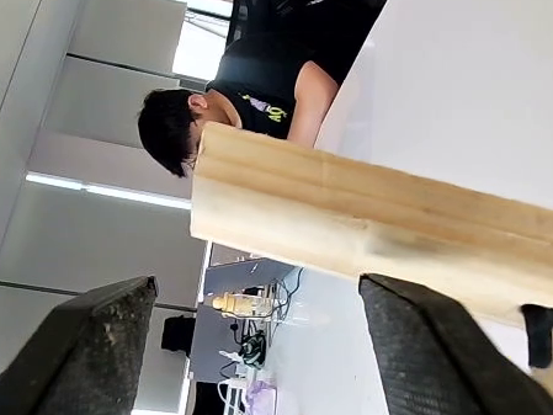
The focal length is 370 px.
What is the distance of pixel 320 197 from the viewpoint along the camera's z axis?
101 mm

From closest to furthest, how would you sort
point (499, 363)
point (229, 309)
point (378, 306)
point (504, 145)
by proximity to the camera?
1. point (499, 363)
2. point (378, 306)
3. point (504, 145)
4. point (229, 309)

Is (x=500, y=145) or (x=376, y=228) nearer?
(x=376, y=228)

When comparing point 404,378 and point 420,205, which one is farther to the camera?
point 420,205

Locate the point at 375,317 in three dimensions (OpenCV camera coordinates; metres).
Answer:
(0.024, 0.027, 0.090)

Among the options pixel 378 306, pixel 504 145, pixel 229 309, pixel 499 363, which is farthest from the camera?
pixel 229 309

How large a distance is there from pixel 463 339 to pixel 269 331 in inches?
42.81

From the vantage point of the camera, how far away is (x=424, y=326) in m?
0.067

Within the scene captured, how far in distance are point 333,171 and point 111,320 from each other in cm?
6.8

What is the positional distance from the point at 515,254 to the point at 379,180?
1.52 inches

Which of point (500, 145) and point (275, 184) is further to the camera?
point (500, 145)

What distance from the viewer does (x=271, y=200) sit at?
101mm

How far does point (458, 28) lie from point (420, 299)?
1.457ft

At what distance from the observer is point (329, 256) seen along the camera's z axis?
112 millimetres

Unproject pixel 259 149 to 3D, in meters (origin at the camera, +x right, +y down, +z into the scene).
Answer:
(-0.005, -0.016, 0.107)

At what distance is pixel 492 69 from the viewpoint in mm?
365

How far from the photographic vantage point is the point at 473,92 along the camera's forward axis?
383 mm

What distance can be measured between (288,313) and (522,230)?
84.8 centimetres

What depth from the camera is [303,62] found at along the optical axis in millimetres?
974

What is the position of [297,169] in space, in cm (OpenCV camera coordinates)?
(0.6, -1.0, 10.5)

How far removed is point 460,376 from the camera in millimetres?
57

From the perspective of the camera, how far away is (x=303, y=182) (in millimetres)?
103
